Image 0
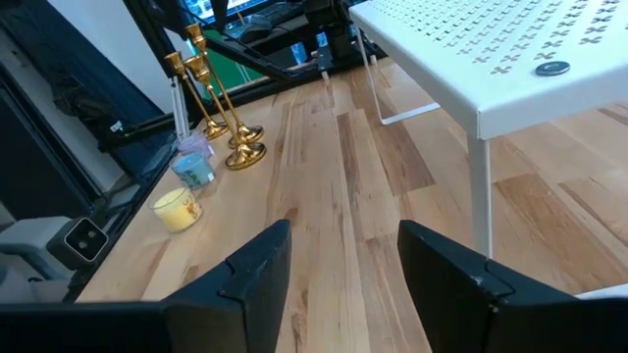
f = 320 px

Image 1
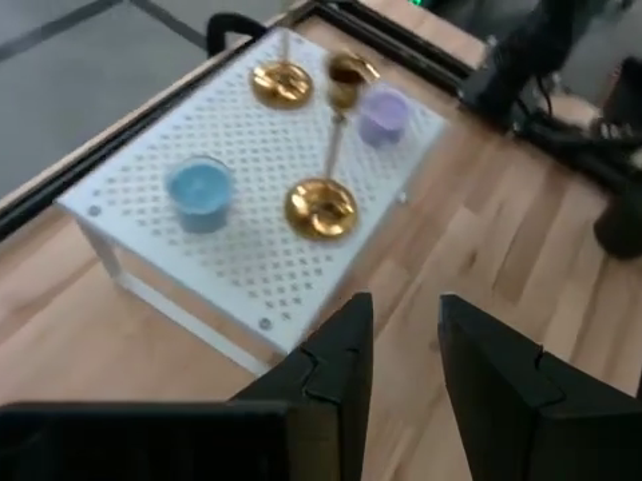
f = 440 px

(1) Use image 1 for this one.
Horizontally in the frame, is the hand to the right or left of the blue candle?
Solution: right
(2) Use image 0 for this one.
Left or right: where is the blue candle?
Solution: left
